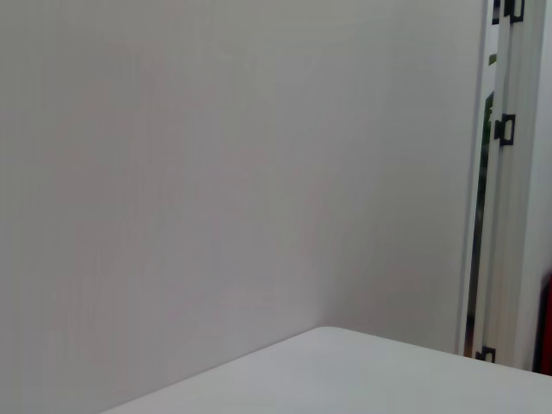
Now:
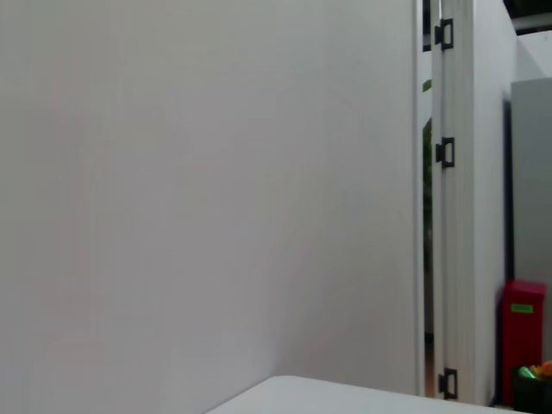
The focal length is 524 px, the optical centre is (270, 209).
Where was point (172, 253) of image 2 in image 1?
[238, 197]
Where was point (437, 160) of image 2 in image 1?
[496, 137]
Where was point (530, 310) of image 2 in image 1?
out of view
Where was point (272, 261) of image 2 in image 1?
[327, 218]
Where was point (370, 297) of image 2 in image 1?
[417, 265]
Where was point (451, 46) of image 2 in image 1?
[521, 19]
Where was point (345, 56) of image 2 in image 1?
[414, 21]
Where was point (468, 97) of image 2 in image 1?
[534, 75]
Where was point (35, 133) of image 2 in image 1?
[129, 72]
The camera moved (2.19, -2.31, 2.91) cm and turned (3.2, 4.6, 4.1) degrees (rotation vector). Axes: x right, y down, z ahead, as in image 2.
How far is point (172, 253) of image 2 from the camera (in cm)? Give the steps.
Same point in image 1: (238, 197)
Lens distortion: small
Corrected for the turn = (238, 197) rotated by (-3.2, -4.6, -4.1) degrees = (196, 230)
Parallax in x = 196 - 172 = 24 px
Pixels from centre = 196 - 270 = -74 px
Depth = (focal length × move right - pixels from centre × move ahead) / parallax = (524 × 2.19 - (-74) × 2.91) / 24 = (1147.56 - (-215.34)) / 24 = 1362.9 / 24 = 56.8 cm
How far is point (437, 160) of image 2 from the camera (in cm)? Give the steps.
Same point in image 1: (496, 137)
Lens distortion: small
Corrected for the turn = (496, 137) rotated by (-3.2, -4.6, -4.1) degrees = (442, 154)
Parallax in y = 154 - 160 = -6 px, too small to triangulate
Depth ≈ 218.3 cm
